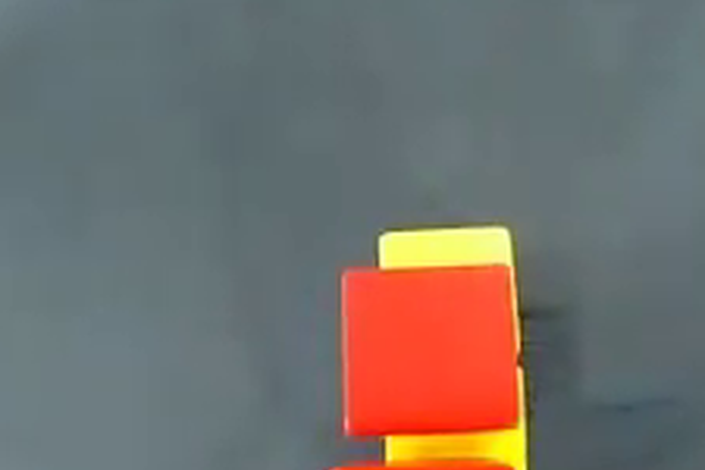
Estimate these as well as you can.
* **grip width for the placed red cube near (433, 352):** 3 cm
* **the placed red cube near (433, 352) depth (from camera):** 11 cm
